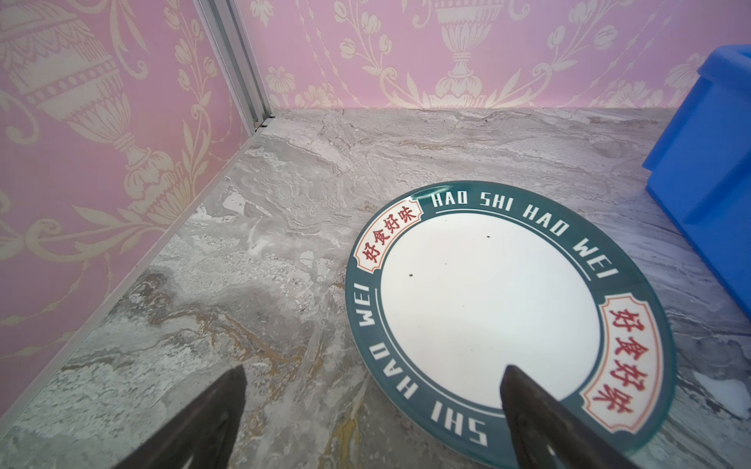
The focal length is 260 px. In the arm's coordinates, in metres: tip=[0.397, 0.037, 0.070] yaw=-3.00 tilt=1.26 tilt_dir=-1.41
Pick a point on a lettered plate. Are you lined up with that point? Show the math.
Lettered plate: at (489, 280)
Going straight down, the gripper lands at: (377, 423)
Gap right in the picture ≈ 0.078 m
Gap up in the picture ≈ 0.075 m
Picture right, in the arm's axes = (cos(yaw), sin(yaw)) = (cos(-3.00), sin(-3.00)) = (-0.990, -0.141)
Picture up, in the arm's axes = (-sin(yaw), cos(yaw)) = (0.141, -0.990)
Move = gap right × picture right + gap up × picture up = 0.078 × (-0.990, -0.141) + 0.075 × (0.141, -0.990) = (-0.067, -0.085) m
New position = tip + move = (0.397, 0.037) + (-0.067, -0.085) = (0.330, -0.048) m
Distance to move = √((-0.067)² + (-0.085)²) = 0.108 m
Lined up (within 0.02 m)? 0.108 ≥ 0.02, so no
